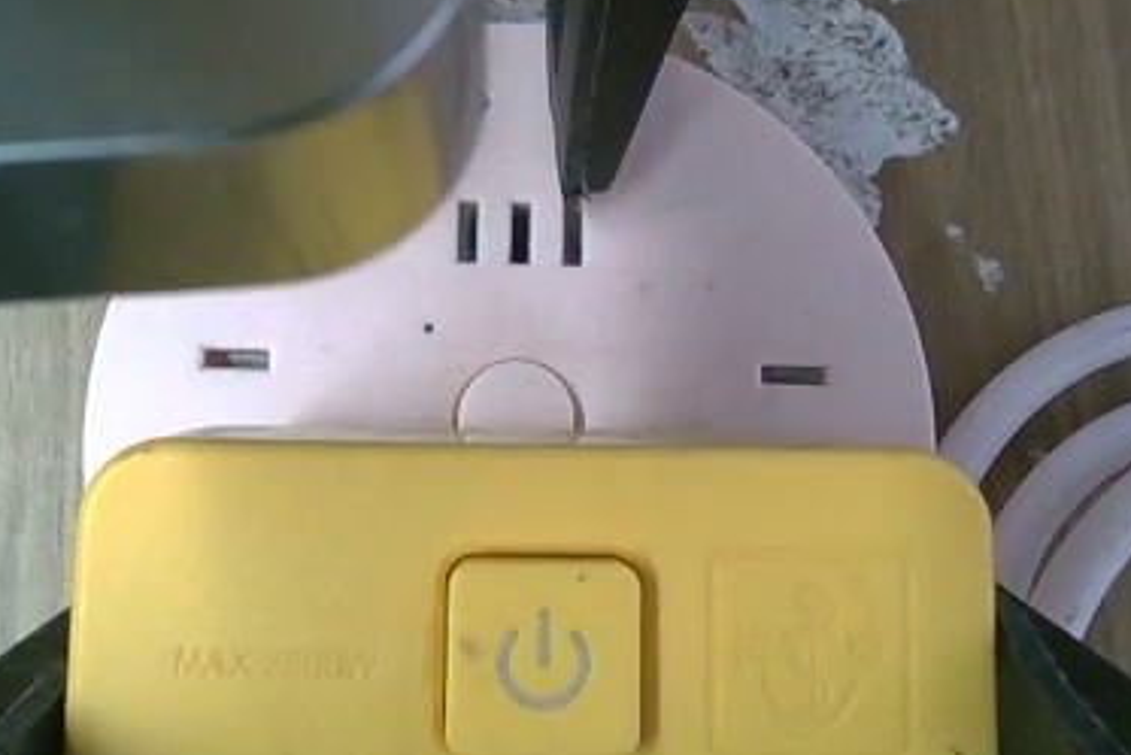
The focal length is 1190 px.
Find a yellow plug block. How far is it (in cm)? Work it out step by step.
Position in the image: (419, 704)
Edge pixels: (68, 704), (993, 704)
Size in pixels = 993 − 68 = 925 px
Real size ≈ 5.8 cm
Distance = focal length × real size / size in pixels = 1190 × 5.8 / 925 = 7.5 cm
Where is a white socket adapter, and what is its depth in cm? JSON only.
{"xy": [717, 301], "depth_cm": 14.1}
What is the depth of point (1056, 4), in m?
0.181
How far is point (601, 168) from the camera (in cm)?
13.3
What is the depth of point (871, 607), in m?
0.075
